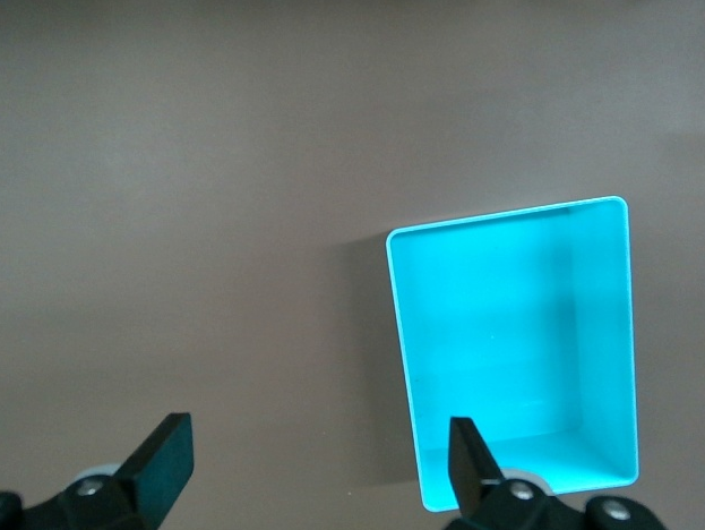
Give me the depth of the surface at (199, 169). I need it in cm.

Somewhere near 52 cm.

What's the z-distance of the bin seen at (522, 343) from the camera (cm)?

56 cm from the camera.

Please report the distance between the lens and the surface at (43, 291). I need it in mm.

Depth: 548 mm.

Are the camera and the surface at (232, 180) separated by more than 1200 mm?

No.

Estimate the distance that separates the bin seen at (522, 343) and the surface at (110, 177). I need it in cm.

Somewhere around 55 cm.

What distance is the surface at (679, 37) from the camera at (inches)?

Looks like 19 in.

